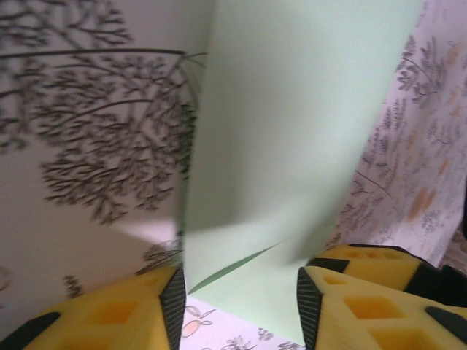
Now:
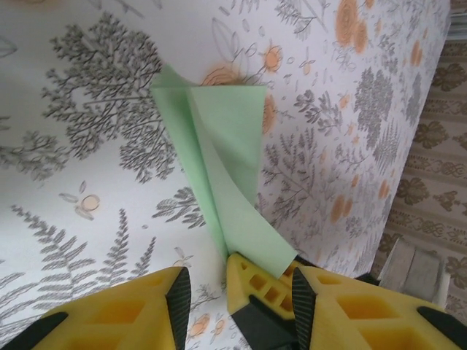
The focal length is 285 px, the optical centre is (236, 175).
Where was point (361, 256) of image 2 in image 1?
[432, 251]
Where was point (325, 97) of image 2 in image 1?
[431, 46]
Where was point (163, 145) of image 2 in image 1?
[146, 150]
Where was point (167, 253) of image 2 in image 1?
hidden
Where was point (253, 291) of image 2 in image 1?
out of view
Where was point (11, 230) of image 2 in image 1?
out of view
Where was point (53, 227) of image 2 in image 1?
out of view
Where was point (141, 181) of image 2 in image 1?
[104, 221]
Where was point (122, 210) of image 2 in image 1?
[69, 277]
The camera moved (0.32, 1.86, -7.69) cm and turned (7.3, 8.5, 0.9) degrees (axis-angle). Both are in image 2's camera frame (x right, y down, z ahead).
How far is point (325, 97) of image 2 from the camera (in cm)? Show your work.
In image 1: (431, 46)
Lens distortion: small
Corrected for the turn = (431, 46) rotated by (-7.3, -8.5, -0.9) degrees = (366, 94)
Disparity in x = 366 - 325 = 41 px
Pixels from centre = 366 - 236 = 130 px
Depth = (focal length * move right - pixels from centre * move ahead) / disparity = (285 * 0.32 - 130 * (-7.69)) / 41 = (91.2 - (-999.7)) / 41 = 1090.9 / 41 = 26.6 cm
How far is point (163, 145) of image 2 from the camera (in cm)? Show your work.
In image 1: (146, 150)
Lens distortion: small
Corrected for the turn = (146, 150) rotated by (-7.3, -8.5, -0.9) degrees = (97, 188)
Disparity in x = 97 - 163 = -66 px
Pixels from centre = 97 - 236 = -139 px
Depth = (focal length * move right - pixels from centre * move ahead) / disparity = (285 * 0.32 - (-139) * (-7.69)) / (-66) = (91.2 - 1068.91) / (-66) = -977.71 / (-66) = 14.8 cm
